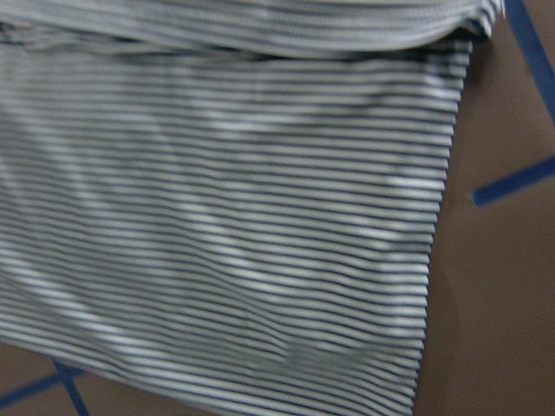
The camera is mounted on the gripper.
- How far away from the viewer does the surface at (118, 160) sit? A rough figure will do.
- 0.32 m.
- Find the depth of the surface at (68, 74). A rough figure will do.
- 0.32 m.
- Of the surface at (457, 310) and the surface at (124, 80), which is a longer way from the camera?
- The surface at (124, 80).
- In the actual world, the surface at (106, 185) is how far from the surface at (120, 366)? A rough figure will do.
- 0.15 m.
